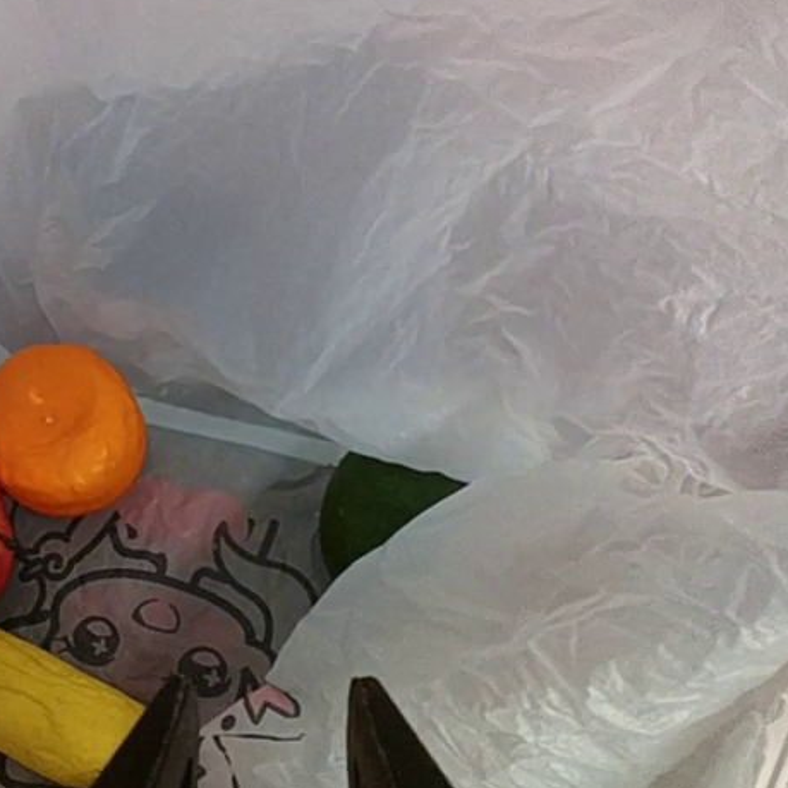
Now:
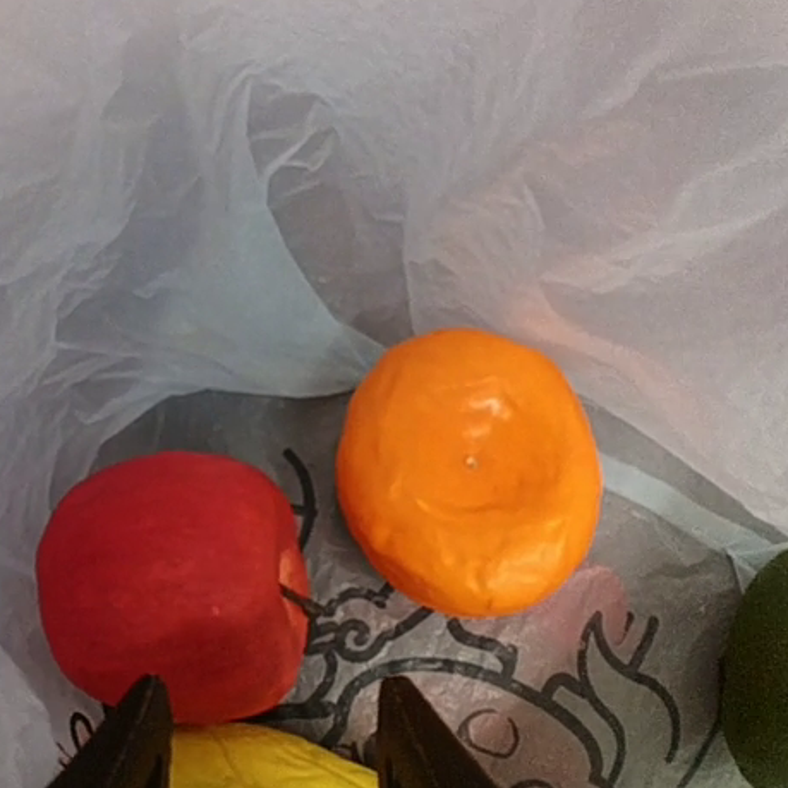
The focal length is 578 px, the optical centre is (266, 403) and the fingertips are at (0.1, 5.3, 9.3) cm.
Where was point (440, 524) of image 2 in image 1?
[31, 455]
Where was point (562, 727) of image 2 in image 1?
[213, 606]
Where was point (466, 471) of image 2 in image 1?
[45, 425]
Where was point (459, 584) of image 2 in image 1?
[50, 483]
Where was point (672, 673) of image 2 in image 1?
[298, 557]
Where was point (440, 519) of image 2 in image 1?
[30, 452]
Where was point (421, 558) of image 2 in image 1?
[26, 478]
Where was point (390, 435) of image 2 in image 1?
out of view
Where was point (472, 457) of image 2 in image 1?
[49, 416]
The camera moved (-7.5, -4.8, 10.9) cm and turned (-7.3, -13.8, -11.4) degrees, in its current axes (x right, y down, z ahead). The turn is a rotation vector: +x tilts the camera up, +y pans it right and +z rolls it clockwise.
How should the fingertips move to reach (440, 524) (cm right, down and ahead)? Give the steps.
Same point in image 1: (31, 455)
Lens distortion: too large to triangulate
Depth by eye ≈ 13.8 cm
Right of the camera ≈ 4.3 cm
Down from the camera ≈ 3.0 cm
From the fingertips = (right, down, depth) - fingertips = (4.3, 3.0, 13.8) - (0.1, 5.3, 9.3) = (4.2, -2.3, 4.5) cm
Between the fingers? no
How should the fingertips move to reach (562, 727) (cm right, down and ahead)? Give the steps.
Same point in image 1: (213, 606)
Lens distortion: too large to triangulate
Depth by eye ≈ 15.4 cm
Right of the camera ≈ 9.8 cm
Down from the camera ≈ 10.7 cm
From the fingertips = (right, down, depth) - fingertips = (9.8, 10.7, 15.4) - (0.1, 5.3, 9.3) = (9.7, 5.4, 6.1) cm
Between the fingers? no
